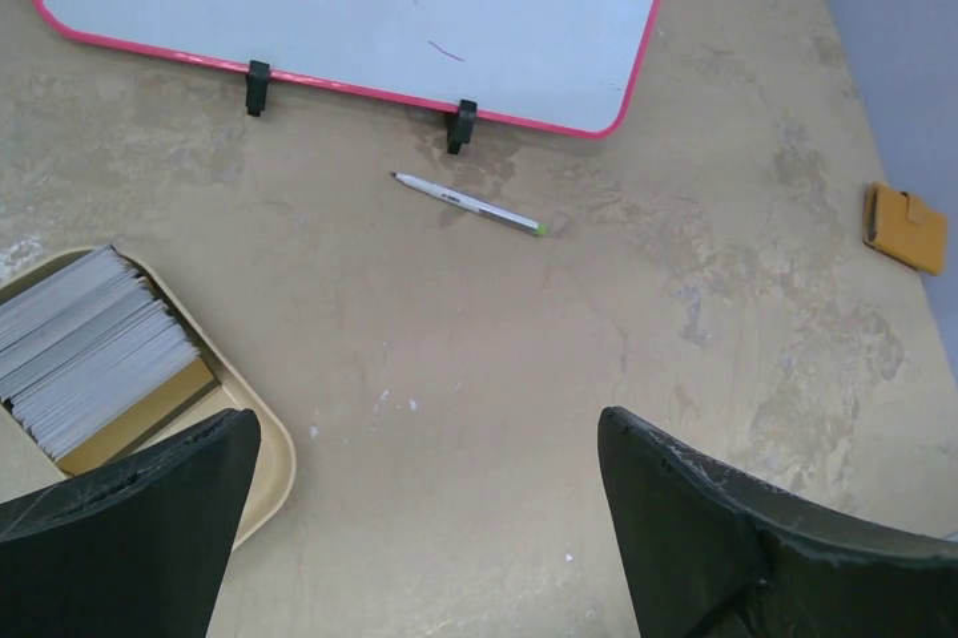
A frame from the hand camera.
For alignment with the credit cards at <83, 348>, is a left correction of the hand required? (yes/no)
Yes

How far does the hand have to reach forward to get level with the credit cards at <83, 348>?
0.11 m

